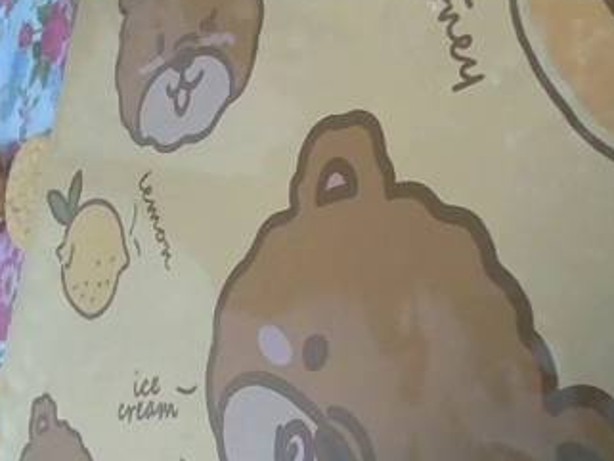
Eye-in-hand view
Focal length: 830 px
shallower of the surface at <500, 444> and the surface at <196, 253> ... The surface at <500, 444>
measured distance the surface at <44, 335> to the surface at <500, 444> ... 141 millimetres
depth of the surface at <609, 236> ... 95 millimetres
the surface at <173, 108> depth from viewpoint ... 175 millimetres
